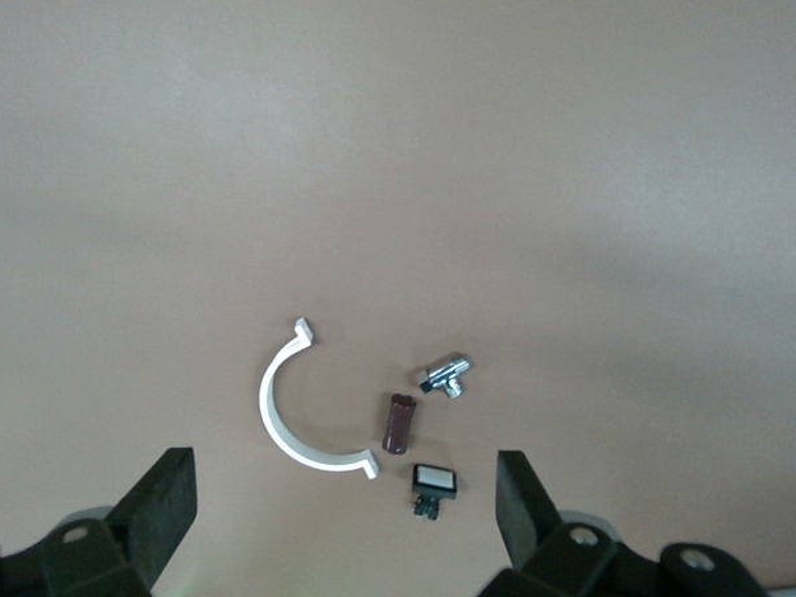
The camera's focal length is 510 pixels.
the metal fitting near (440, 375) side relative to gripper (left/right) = Right
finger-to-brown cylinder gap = 15.8 in
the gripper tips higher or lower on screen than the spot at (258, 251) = Lower
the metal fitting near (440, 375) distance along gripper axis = 15.1 in
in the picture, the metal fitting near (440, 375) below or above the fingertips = Above
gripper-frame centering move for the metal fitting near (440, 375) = Right 3.0 in, down 2.7 in
